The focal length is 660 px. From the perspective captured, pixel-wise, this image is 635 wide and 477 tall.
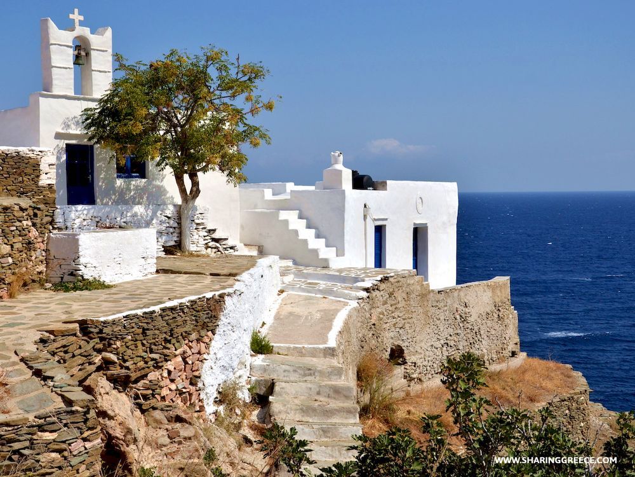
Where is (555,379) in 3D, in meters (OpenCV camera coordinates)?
(7.19, 4.24, 19.98)

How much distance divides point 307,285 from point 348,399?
5.71 m

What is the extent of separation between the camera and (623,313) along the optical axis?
41406 millimetres

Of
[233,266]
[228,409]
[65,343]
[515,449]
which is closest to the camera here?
[515,449]

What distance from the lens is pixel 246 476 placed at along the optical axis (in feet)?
25.1

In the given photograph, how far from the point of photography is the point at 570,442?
6.69 metres

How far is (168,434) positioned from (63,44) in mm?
9446

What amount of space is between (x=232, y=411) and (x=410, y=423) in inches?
150

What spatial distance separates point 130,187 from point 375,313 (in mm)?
6507

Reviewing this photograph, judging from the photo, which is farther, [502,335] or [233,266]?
[502,335]

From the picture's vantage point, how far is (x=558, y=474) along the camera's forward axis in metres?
5.62

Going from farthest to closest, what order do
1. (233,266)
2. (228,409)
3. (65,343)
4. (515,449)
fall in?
(233,266), (228,409), (65,343), (515,449)

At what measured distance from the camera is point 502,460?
5.98m

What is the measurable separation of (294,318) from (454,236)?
424 inches

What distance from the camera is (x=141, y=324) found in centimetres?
858

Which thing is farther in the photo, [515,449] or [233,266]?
[233,266]

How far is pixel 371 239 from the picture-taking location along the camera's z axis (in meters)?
18.7

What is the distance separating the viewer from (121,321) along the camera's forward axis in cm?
830

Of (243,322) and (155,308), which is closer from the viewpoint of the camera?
(155,308)

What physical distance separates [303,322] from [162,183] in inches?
234

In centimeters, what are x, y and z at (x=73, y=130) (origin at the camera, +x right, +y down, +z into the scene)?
(-527, -233, 1435)

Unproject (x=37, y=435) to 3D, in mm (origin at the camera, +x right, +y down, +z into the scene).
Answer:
(-2704, 1895, 6395)

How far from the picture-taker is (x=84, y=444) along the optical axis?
22.6 feet
